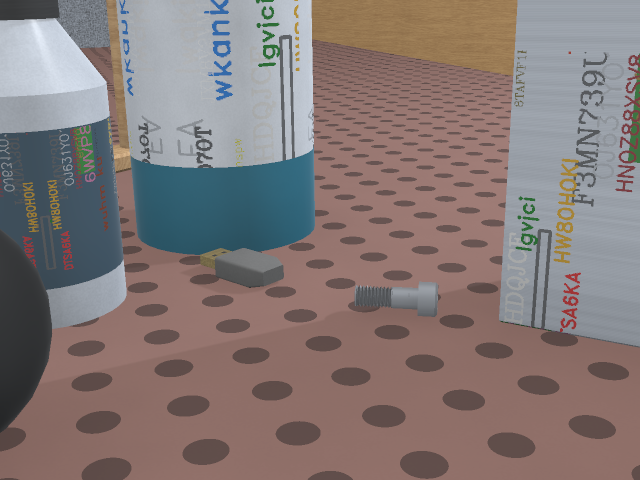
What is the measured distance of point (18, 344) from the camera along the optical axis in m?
0.188

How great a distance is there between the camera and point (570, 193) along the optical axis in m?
0.257

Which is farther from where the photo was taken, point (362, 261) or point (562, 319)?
point (362, 261)

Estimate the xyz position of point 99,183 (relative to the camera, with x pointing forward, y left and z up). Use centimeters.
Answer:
(28.2, 7.8, 2.0)

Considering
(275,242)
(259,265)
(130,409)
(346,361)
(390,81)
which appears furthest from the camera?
(390,81)

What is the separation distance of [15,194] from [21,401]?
0.304 feet

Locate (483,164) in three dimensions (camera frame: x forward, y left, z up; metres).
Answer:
(0.523, -0.107, 0.050)

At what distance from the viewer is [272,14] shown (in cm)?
33.4

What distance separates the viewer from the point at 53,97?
262mm

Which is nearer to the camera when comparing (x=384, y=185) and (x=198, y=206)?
(x=198, y=206)

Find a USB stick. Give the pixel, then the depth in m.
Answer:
(244,266), 0.316 m

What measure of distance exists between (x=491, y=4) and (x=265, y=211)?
9.757 feet

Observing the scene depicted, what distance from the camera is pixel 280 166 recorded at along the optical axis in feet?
1.165

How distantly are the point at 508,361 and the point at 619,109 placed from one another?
0.085 metres

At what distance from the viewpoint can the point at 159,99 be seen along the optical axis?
1.115 ft

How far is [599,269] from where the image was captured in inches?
10.21

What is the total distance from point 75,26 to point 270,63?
4006mm

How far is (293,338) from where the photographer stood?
0.272 meters
